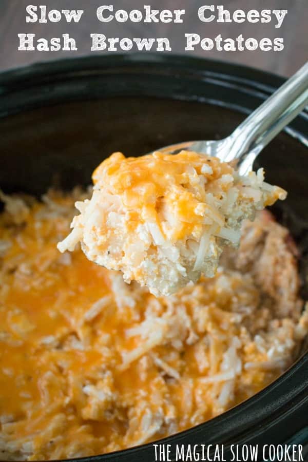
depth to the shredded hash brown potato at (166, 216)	347mm.
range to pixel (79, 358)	430mm.
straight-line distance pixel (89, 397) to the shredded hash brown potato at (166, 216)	113mm.
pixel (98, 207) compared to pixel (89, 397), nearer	Pixel (98, 207).
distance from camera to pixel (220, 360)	426mm.
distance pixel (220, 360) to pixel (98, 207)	114mm.
